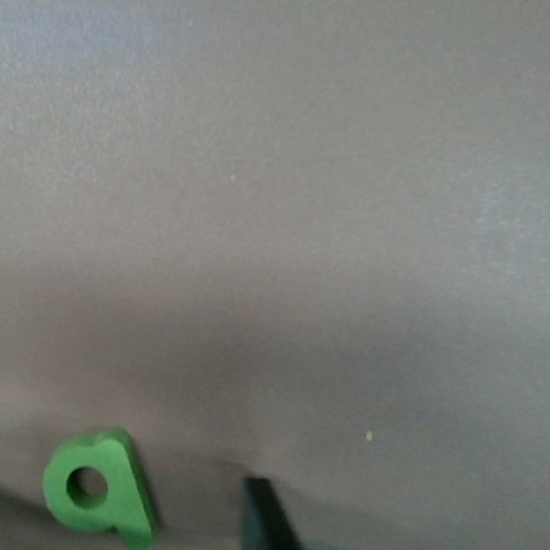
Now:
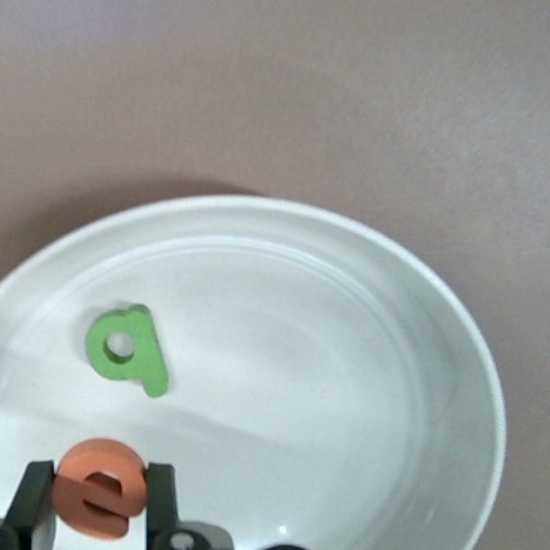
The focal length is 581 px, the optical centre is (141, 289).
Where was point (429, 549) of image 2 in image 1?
out of view
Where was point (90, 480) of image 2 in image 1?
moved
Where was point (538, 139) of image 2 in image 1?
out of view
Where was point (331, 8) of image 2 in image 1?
out of view
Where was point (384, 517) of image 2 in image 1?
out of view
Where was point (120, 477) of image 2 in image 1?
moved
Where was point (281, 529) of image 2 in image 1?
out of view
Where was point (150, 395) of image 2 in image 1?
moved
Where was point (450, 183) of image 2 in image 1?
out of view
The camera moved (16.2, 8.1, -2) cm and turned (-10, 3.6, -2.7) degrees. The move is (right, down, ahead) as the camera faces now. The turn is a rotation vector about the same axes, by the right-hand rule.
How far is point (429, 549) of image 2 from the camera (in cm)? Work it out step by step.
Same point in image 1: out of view, so can't triangulate
Estimated depth ≈ 21.4 cm
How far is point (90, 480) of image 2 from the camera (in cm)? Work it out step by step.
Same point in image 1: it moved, so can't triangulate
Estimated depth ≈ 14.8 cm
